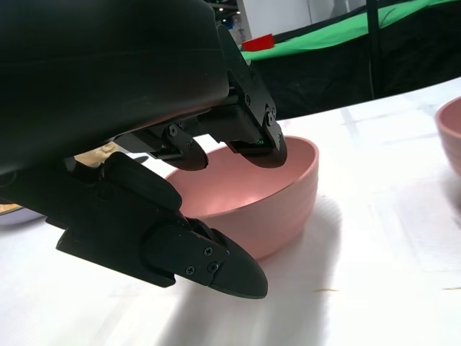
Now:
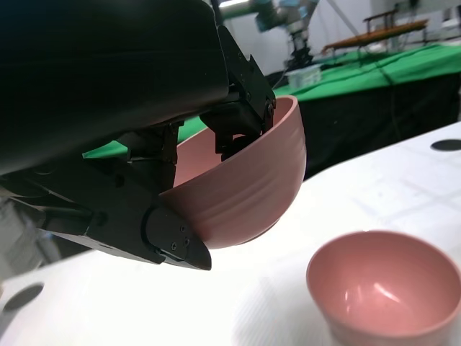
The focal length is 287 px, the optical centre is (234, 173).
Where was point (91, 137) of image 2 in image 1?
on the gripper
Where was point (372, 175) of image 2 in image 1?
out of view
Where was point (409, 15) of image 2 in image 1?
out of view
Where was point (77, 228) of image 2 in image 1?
on the gripper
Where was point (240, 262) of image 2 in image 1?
[340, 145]
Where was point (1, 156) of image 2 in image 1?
on the gripper
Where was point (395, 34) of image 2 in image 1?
out of view
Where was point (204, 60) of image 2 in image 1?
on the gripper
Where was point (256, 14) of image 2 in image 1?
out of view
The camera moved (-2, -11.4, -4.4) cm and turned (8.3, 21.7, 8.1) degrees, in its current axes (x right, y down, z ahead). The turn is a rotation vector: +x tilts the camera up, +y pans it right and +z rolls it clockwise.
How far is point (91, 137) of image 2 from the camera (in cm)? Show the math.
In image 1: it moves with the camera, so can't triangulate
Depth by eye ~ 6.2 cm
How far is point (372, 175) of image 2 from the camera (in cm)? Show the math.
In image 1: out of view, so can't triangulate
Depth by eye ~ 51.5 cm
